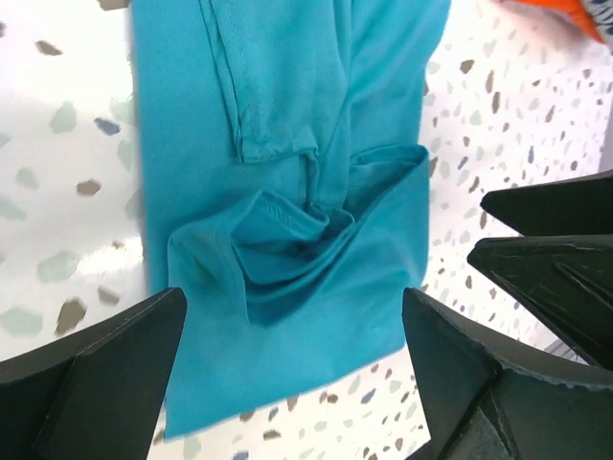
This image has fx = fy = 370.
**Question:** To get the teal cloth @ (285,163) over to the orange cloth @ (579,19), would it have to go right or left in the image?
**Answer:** right

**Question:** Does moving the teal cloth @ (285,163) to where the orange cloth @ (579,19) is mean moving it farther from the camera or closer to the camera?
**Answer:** farther

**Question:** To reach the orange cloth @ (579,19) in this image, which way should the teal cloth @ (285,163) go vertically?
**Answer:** up

